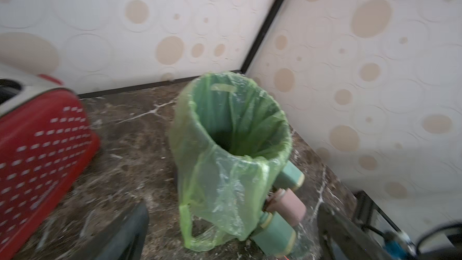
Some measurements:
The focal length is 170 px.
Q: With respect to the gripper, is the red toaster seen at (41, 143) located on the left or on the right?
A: Left.
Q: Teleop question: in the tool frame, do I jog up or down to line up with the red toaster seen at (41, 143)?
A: Down.
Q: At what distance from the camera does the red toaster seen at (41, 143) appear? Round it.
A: 10 inches.
